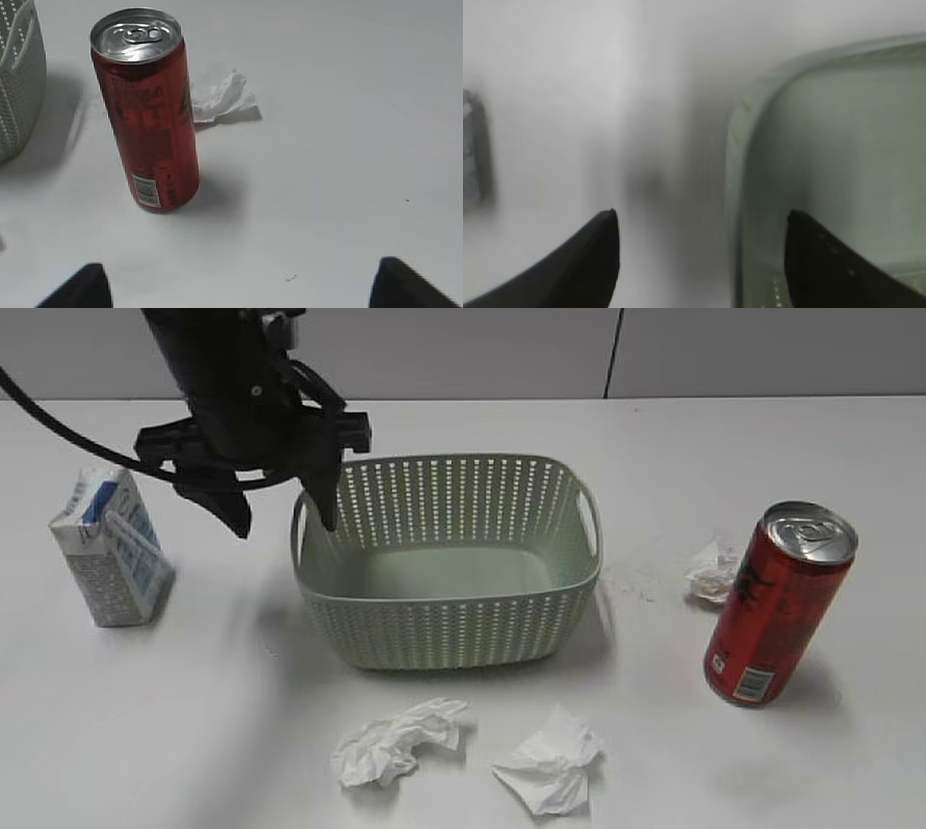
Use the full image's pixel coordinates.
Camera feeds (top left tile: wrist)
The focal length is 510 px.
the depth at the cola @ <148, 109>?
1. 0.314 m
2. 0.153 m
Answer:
1.
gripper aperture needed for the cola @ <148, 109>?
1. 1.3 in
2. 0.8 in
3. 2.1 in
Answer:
3.
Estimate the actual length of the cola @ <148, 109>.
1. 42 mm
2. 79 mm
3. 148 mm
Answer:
3.
